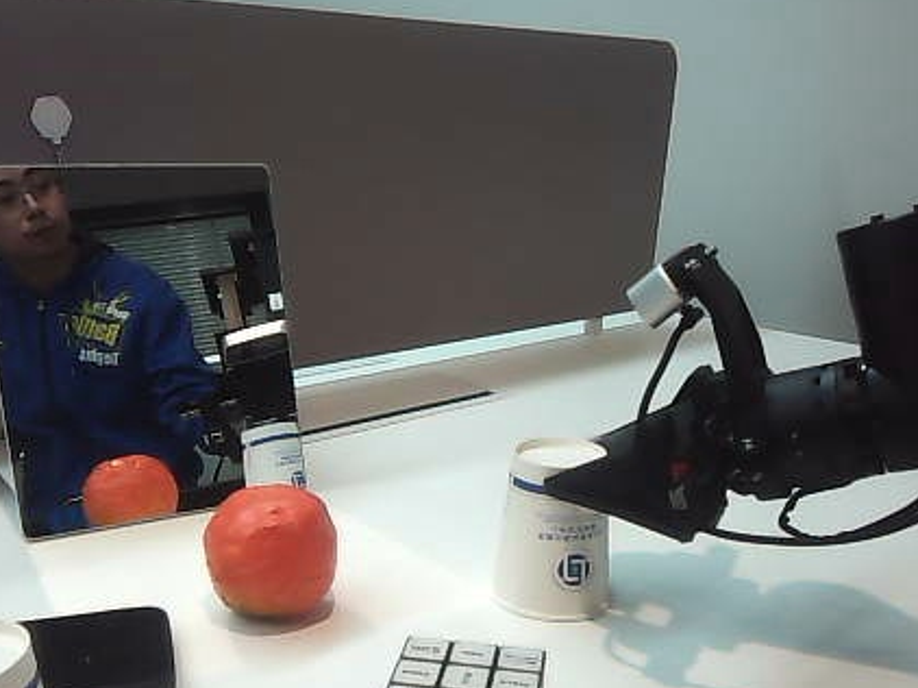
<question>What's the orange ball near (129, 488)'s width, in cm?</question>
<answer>around 6.0 cm</answer>
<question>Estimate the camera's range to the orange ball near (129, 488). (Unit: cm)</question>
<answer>around 65.5 cm</answer>
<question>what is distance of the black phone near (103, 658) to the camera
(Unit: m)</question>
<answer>around 0.476 m</answer>
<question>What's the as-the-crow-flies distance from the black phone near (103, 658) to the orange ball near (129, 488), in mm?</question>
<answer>around 198 mm</answer>
